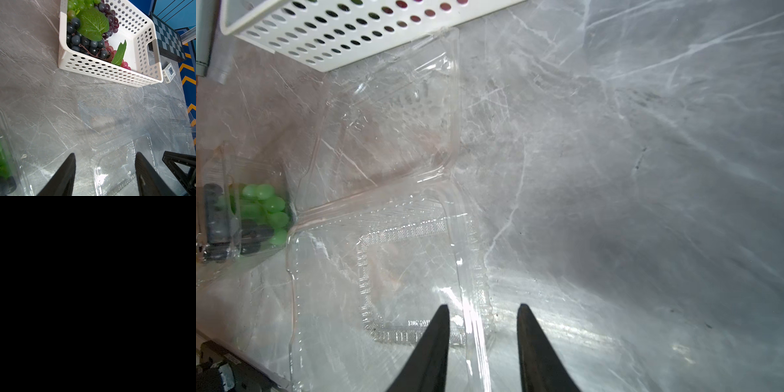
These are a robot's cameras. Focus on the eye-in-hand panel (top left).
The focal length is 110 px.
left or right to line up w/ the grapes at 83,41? Left!
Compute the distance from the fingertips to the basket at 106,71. 19 centimetres, roughly.
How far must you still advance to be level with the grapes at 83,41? 19 centimetres forward.
